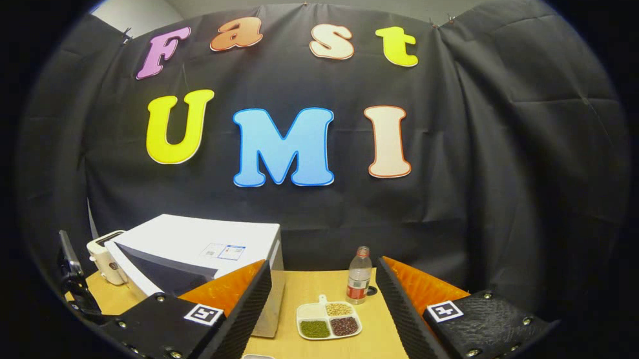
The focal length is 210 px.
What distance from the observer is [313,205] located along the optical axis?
689 millimetres

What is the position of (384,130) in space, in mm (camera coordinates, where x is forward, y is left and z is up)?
(694, -234, 200)

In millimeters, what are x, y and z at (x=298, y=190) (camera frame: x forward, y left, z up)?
(681, 71, -40)

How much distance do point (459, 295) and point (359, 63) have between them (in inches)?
32.87

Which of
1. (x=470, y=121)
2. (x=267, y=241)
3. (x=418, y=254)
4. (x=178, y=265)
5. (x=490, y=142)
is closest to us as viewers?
(x=178, y=265)

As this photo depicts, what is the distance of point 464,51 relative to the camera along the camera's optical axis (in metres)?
0.572

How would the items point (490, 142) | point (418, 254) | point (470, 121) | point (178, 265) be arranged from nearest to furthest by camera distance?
point (178, 265), point (490, 142), point (470, 121), point (418, 254)

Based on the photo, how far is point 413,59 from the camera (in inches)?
27.04

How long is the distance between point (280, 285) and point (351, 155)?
0.517m

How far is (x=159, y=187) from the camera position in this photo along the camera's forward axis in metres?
0.607

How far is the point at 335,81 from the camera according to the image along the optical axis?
0.665 m

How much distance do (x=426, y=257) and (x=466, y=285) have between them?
0.825 ft

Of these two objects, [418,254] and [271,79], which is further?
[418,254]

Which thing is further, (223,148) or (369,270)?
(223,148)

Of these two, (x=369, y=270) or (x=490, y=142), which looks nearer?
(x=369, y=270)

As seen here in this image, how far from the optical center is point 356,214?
2.309ft

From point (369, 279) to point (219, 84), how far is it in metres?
0.853

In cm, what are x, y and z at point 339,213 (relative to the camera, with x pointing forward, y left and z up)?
(69.9, -6.9, -13.3)

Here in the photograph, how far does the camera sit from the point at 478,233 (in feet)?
1.885

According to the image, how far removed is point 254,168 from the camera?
66.0 centimetres

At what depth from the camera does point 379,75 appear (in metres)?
0.681

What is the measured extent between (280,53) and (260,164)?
48.2 cm

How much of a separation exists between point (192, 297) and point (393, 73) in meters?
0.897
